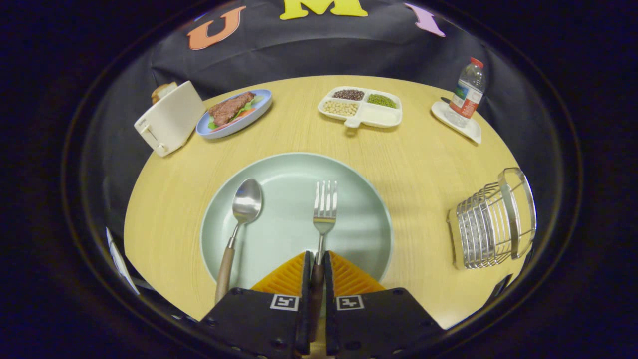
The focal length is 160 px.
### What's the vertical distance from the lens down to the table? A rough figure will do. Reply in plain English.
It's 17 cm up.

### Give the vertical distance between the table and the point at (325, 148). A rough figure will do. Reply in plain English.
Its height is 0 cm.

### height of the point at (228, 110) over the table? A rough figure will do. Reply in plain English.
Its height is 3 cm.

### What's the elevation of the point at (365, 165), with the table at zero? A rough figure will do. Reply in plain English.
It's 0 cm up.

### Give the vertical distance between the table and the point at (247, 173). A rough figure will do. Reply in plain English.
Its height is 2 cm.

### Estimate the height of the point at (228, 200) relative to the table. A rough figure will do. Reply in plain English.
It's 2 cm up.

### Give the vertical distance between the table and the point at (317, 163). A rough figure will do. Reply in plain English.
Its height is 2 cm.

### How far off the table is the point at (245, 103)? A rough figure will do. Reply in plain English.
Its height is 2 cm.

